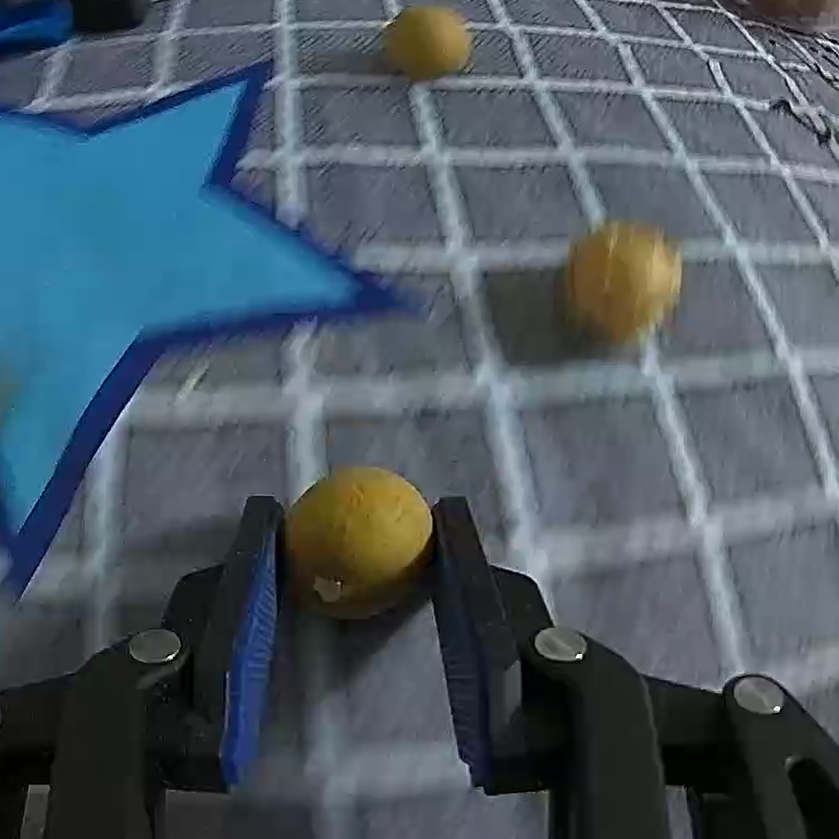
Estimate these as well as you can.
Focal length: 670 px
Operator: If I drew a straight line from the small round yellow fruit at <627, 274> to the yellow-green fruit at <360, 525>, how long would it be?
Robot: Close to 8.4 cm.
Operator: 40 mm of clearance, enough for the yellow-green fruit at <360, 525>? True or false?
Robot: True
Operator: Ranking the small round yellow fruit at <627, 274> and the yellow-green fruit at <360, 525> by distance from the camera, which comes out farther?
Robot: The small round yellow fruit is the more distant one.
